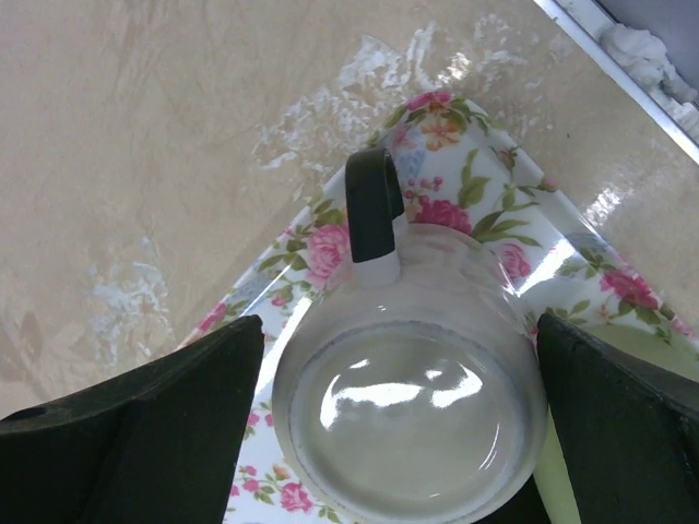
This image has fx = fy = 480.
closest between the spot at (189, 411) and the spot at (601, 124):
the spot at (189, 411)
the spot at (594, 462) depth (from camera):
0.102 meters
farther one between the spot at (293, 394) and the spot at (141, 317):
the spot at (141, 317)
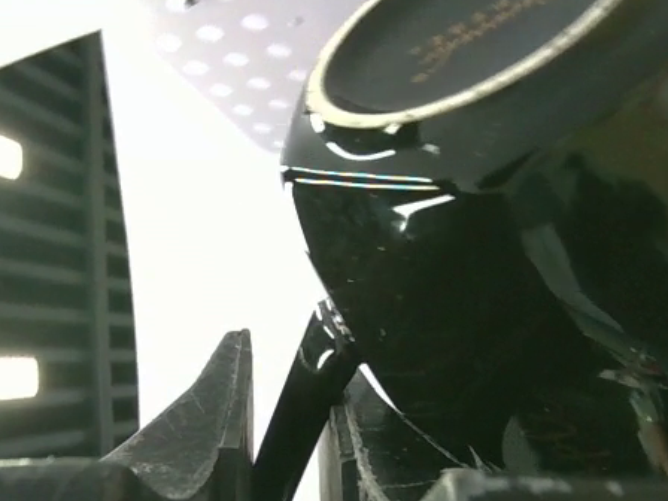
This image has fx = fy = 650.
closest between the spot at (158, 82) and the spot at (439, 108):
the spot at (439, 108)
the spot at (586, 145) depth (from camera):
0.081 meters
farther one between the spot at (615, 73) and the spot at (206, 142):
the spot at (206, 142)
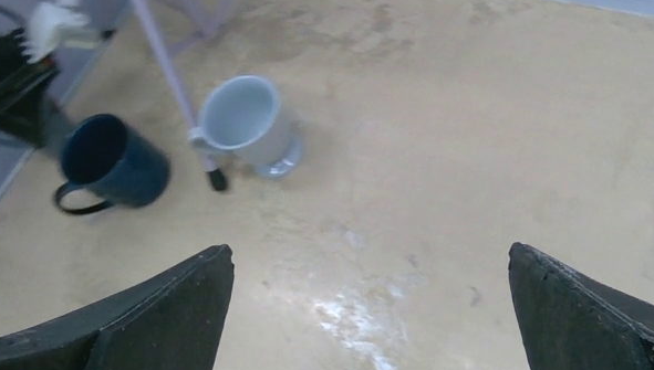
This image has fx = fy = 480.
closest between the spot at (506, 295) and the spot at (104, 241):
the spot at (506, 295)
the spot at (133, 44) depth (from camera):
0.734 meters
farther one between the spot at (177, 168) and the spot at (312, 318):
the spot at (177, 168)
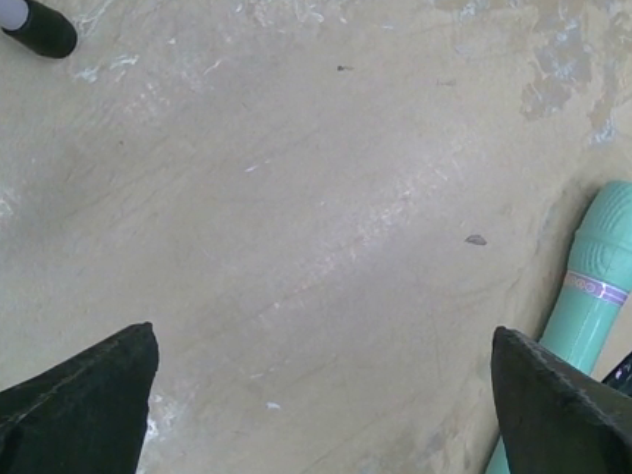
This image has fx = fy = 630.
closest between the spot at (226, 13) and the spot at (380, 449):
the spot at (226, 13)
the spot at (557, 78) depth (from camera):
0.367 meters
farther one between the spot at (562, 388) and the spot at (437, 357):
the spot at (437, 357)
